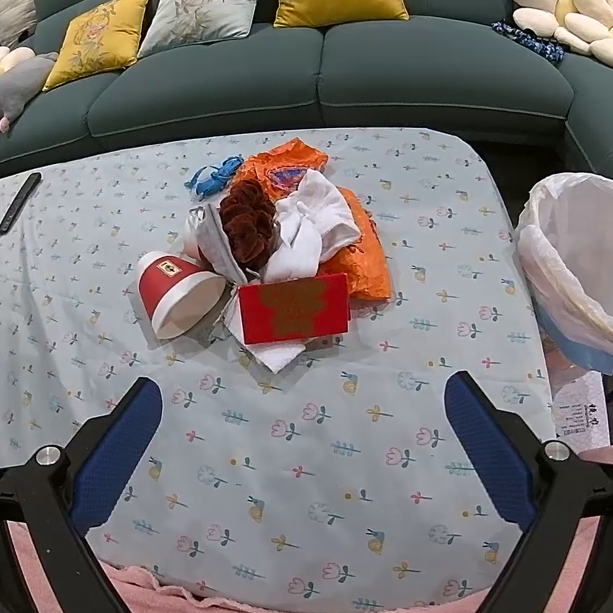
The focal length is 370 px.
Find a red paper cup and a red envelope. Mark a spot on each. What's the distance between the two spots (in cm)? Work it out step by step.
Red paper cup: at (178, 292), depth: about 33.1 cm
Red envelope: at (304, 308), depth: about 30.1 cm
Offset in the image plane: about 11.8 cm
Depth offset = 33.1 - 30.1 = 3.0 cm
Distance = sqrt(offset in the image plane^2 + depth offset^2) = sqrt(11.8^2 + 3.0^2) = 12.2 cm
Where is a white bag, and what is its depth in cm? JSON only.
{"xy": [603, 268], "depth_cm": 42.7}
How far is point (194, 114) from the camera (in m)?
0.877
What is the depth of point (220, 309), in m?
0.363
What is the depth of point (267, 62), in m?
0.847
